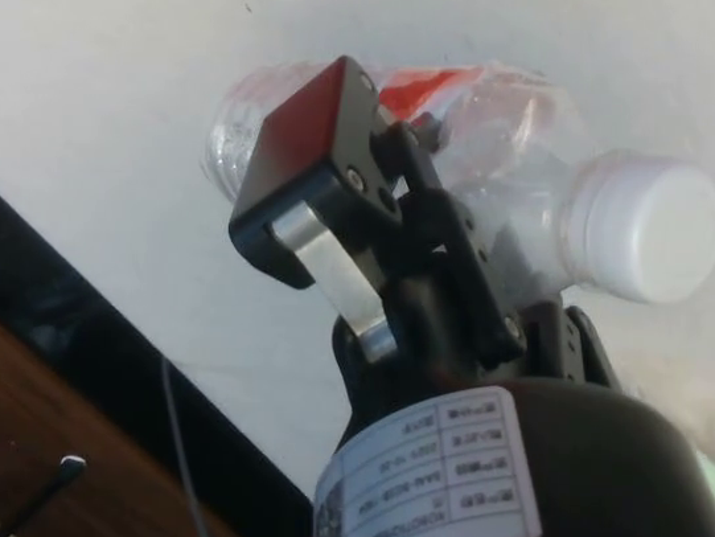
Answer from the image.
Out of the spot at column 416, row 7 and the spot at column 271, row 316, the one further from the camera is the spot at column 271, row 316.
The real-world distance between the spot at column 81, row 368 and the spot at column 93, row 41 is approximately 46 cm.
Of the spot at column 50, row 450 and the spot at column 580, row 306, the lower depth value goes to the spot at column 580, row 306.
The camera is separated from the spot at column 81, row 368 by 88 cm.
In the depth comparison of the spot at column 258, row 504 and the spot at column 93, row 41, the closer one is the spot at column 93, row 41.
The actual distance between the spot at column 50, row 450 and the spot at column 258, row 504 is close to 27 cm.
